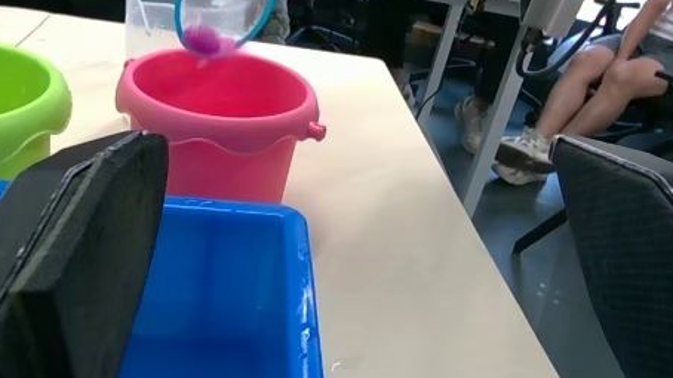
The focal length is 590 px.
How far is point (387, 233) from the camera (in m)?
0.416
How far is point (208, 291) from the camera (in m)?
0.262
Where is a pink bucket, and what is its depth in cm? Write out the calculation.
Pixel: (229, 146)
Edges: (130, 117), (324, 133)
Size in the image = √((324 − 130)² + (133 − 117)²) = 195 px
True size ≈ 11.1 cm
Depth = focal length × true size ÷ size in the image = 590 × 11.1 ÷ 195 = 33.6 cm
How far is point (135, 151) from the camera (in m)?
0.084
